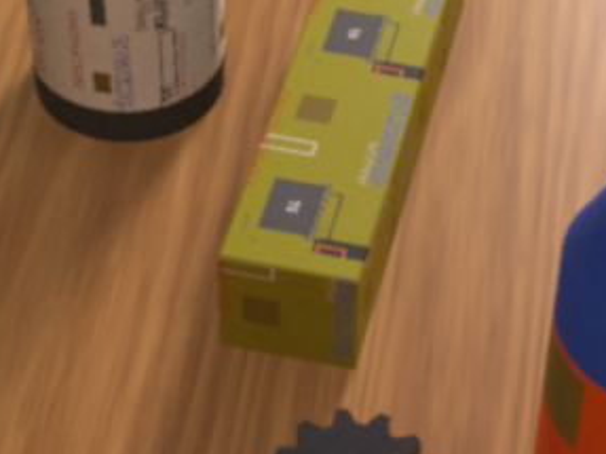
Question: Give me the range from the camera to the point at (260, 178).
Answer: The point at (260, 178) has a depth from the camera of 675 mm.

Question: If you measured straight from the box at (345, 138) to the point at (412, 24) with a ruler, what would you get?
Answer: As the crow flies, the box at (345, 138) to the point at (412, 24) is 61 mm.

Question: The box at (345, 138) — depth?
Answer: In camera coordinates, the box at (345, 138) has a depth of 688 mm.

